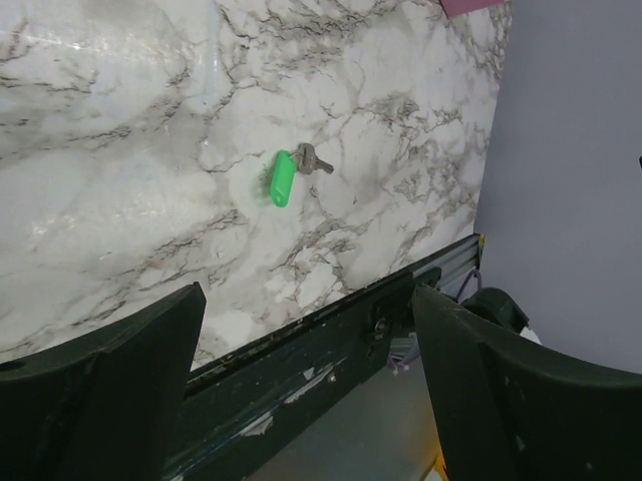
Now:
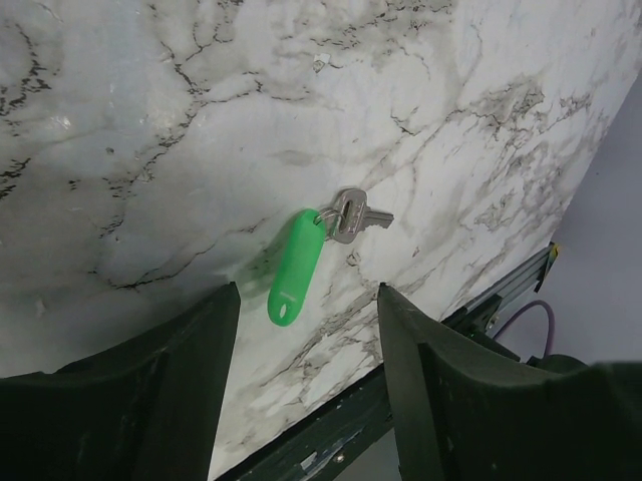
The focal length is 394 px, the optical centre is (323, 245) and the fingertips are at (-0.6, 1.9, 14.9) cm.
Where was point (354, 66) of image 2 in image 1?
[297, 78]
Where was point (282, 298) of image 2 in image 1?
[277, 191]
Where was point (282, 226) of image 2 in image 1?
[272, 158]
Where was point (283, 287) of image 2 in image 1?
[277, 185]
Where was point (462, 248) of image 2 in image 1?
[390, 209]
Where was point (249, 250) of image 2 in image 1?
[257, 167]
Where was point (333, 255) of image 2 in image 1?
[301, 184]
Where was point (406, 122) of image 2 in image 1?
[329, 110]
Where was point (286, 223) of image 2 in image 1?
[274, 156]
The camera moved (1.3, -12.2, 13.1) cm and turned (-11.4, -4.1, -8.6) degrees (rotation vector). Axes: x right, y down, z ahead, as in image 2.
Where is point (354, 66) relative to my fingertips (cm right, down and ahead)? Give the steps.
In image 1: (297, 78)
Lens distortion: small
Corrected for the turn = (297, 78) rotated by (11.4, 4.1, 8.6) degrees = (358, -24)
Shift in y = -24 - 66 = -90 px
Pixels from centre = -24 - 245 = -269 px
Depth = (focal length * move down - pixels from centre * move ahead) / shift = (394 * (-12.2) - (-269) * 13.1) / (-90) = (-4806.8 - (-3523.9)) / (-90) = -1282.9 / (-90) = 14.3 cm
Right of the camera = (x - centre x) * depth / focal length = (354 - 323) * 14.3 / 394 = 1.1 cm
Down from the camera = (y - centre y) * depth / focal length = (66 - 245) * 14.3 / 394 = -6.5 cm
Offset = (right, down, depth) - fingertips = (1.1, -6.5, 14.3) - (-0.6, 1.9, 14.9) = (1.7, -8.4, -0.6) cm
If I closed now, would that point be between the fingertips? no
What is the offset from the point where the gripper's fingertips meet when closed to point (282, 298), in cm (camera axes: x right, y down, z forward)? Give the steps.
In image 1: (277, 191)
Lens distortion: small
Corrected for the turn = (277, 191) rotated by (11.4, 4.1, 8.6) degrees = (319, 104)
Shift in y = 104 - 298 = -194 px
Pixels from centre = 104 - 245 = -141 px
Depth = (focal length * move down - pixels from centre * move ahead) / shift = (394 * (-12.2) - (-141) * 13.1) / (-194) = (-4806.8 - (-1847.1)) / (-194) = -2959.7 / (-194) = 15.3 cm
Right of the camera = (x - centre x) * depth / focal length = (282 - 323) * 15.3 / 394 = -1.6 cm
Down from the camera = (y - centre y) * depth / focal length = (298 - 245) * 15.3 / 394 = 2.1 cm
Offset = (right, down, depth) - fingertips = (-1.6, 2.1, 15.3) - (-0.6, 1.9, 14.9) = (-1.0, 0.2, 0.4) cm
If I closed now, would that point be between the fingertips? yes
